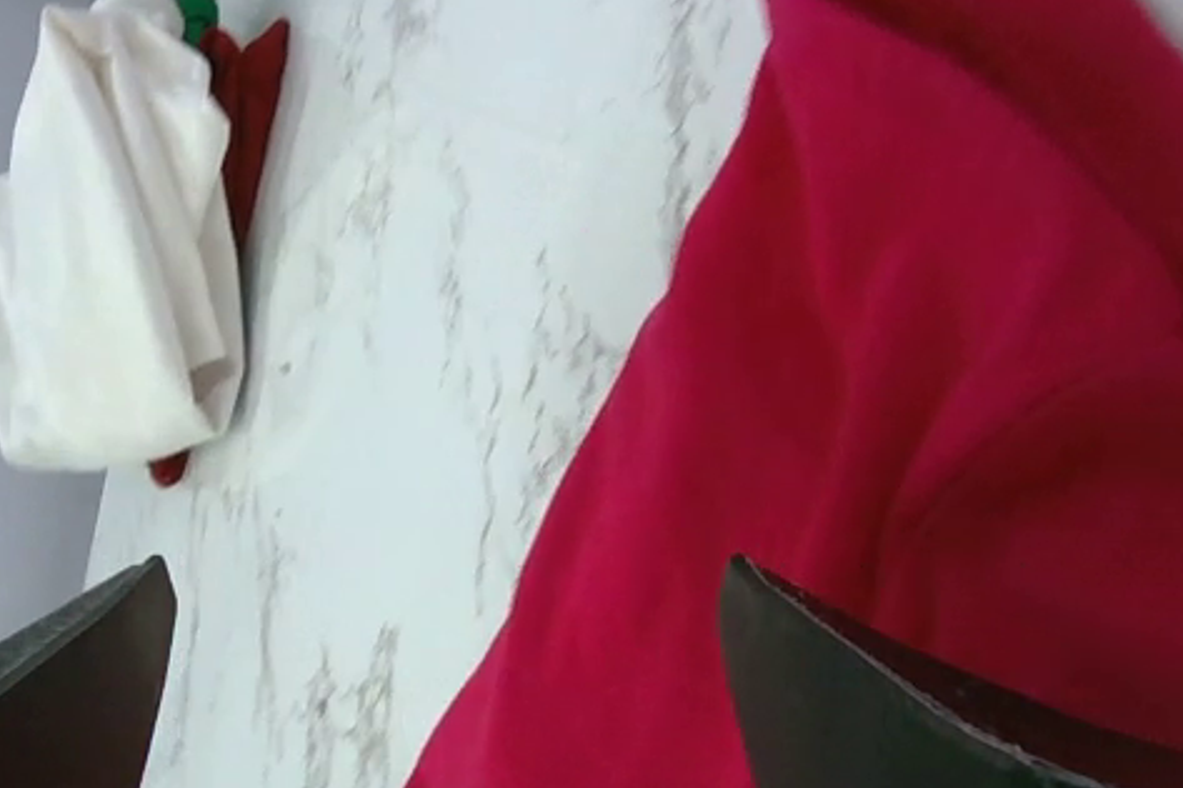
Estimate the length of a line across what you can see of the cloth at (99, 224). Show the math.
Real span ≈ 21.1 cm
Opposite edges: (85, 11), (116, 463)
Span in pixels = √((116 − 85)² + (463 − 11)²) = 453 px
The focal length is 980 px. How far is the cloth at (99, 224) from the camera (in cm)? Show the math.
Depth = focal length × real span ÷ span in pixels = 980 × 21.1 ÷ 453 = 45.6 cm
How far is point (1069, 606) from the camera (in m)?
0.132
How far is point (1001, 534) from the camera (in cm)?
14.1
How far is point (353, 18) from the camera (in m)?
0.404
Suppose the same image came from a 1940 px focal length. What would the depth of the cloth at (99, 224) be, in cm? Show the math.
Depth = focal length × real span ÷ span in pixels = 1940 × 21.1 ÷ 453 = 90.4 cm
